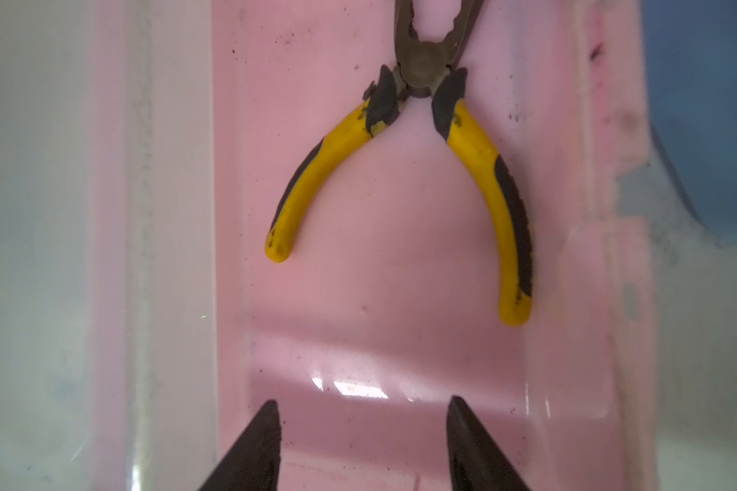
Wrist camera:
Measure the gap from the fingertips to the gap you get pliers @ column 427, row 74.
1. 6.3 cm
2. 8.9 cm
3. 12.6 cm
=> 3.
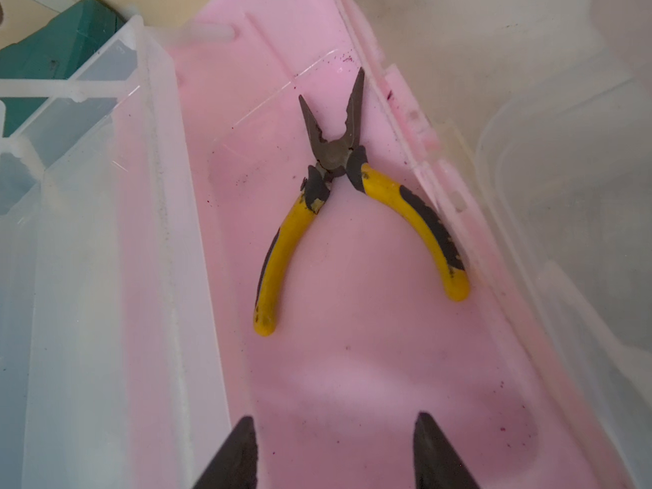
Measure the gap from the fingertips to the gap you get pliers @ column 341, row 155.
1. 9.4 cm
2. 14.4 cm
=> 2.
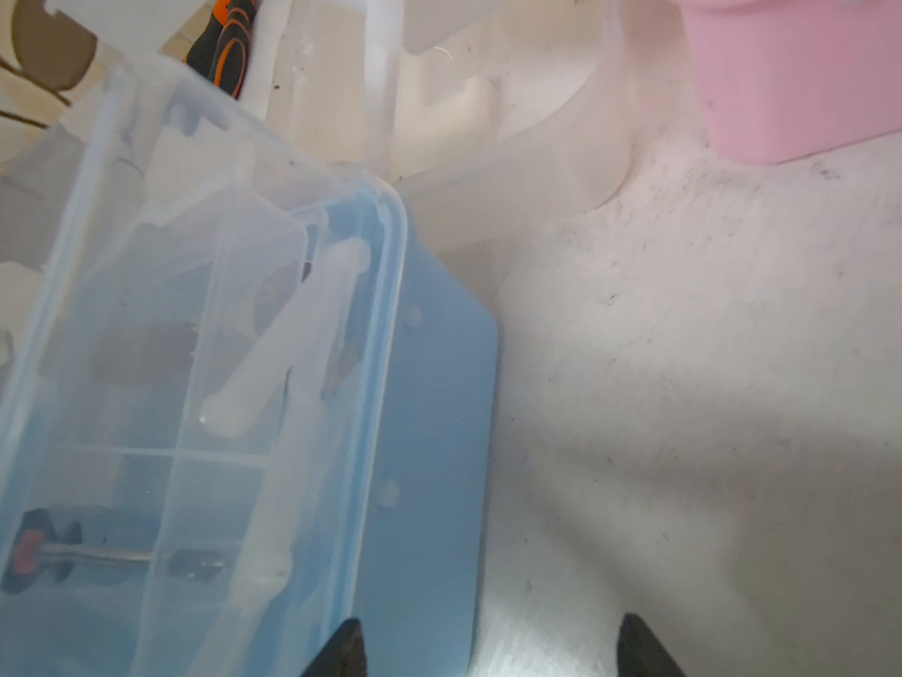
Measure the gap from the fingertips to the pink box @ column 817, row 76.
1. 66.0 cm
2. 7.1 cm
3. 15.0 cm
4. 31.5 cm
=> 3.
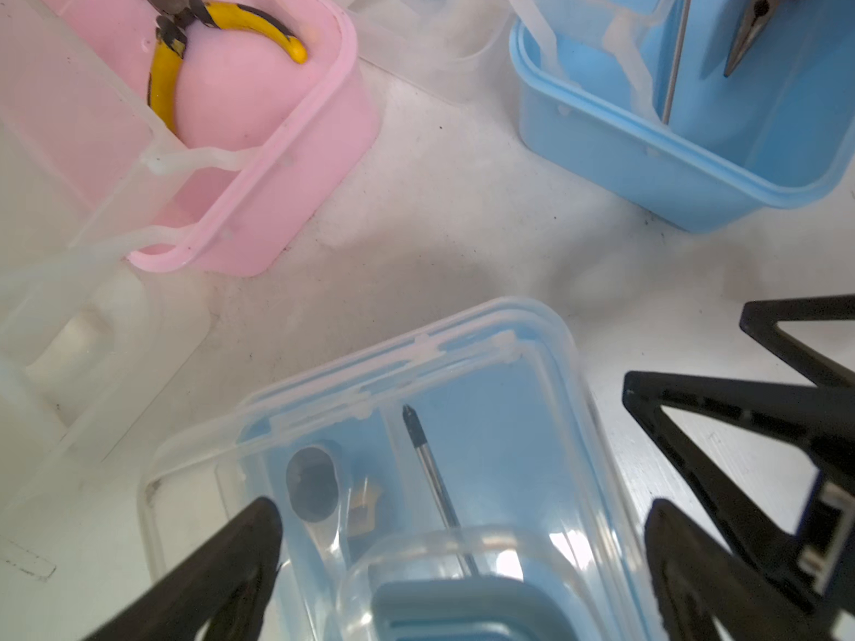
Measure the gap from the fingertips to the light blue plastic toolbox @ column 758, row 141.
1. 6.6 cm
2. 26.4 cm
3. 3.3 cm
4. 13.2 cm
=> 2.
